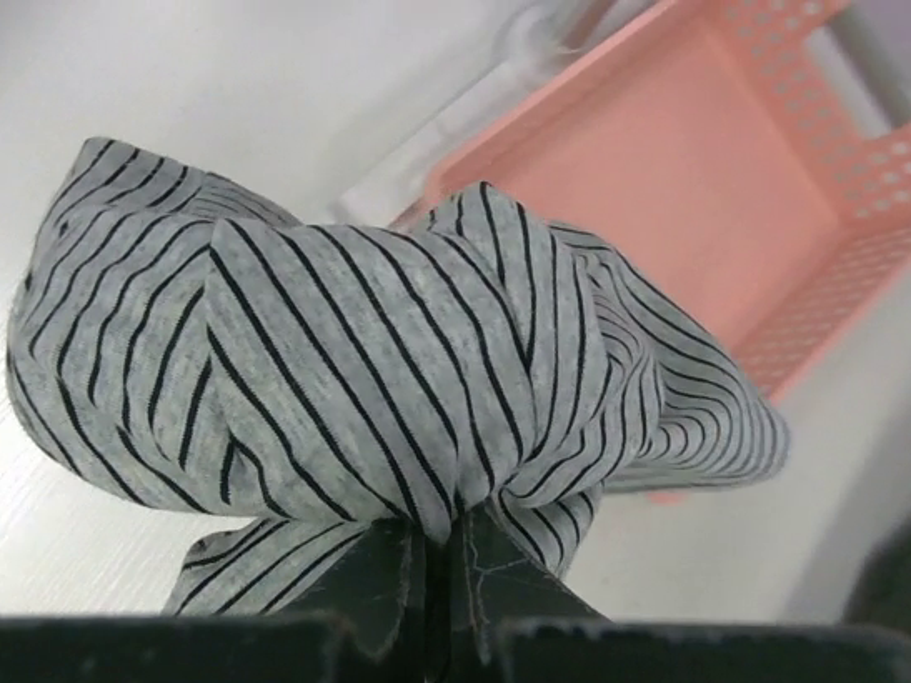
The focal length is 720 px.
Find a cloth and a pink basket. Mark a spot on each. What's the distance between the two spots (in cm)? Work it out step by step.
Cloth: pixel (320, 378), depth: about 11.2 cm
Pink basket: pixel (693, 145), depth: about 48.1 cm
Offset in the image plane: about 25.0 cm
Depth offset = 48.1 - 11.2 = 36.9 cm
Distance = sqrt(offset in the image plane^2 + depth offset^2) = sqrt(25.0^2 + 36.9^2) = 44.6 cm
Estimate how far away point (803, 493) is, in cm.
49.3
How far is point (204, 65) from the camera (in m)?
0.395
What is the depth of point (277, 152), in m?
0.404
